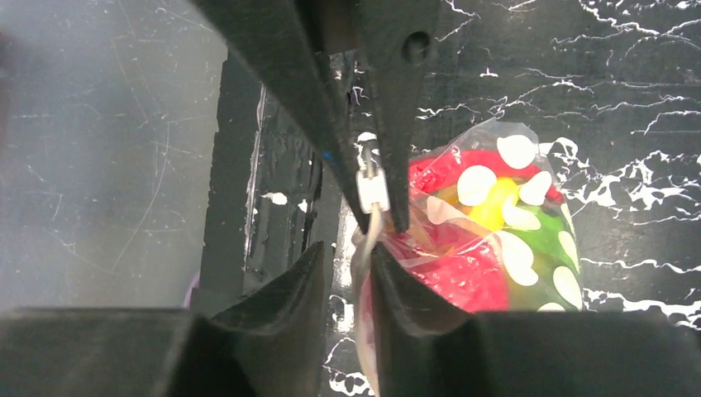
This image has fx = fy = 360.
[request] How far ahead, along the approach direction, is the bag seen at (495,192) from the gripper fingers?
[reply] ~6.3 centimetres.
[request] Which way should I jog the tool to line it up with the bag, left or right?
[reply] Right.
